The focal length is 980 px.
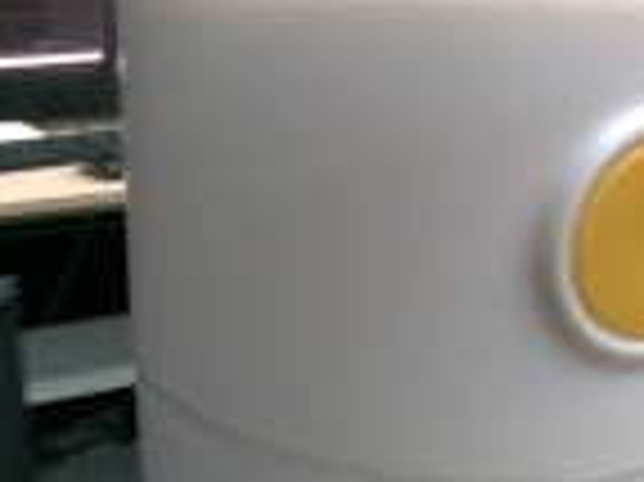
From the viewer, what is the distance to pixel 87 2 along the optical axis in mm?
1560

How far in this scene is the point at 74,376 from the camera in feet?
4.603

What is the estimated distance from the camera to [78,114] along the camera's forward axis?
166.1 cm

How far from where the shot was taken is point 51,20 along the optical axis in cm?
153.4
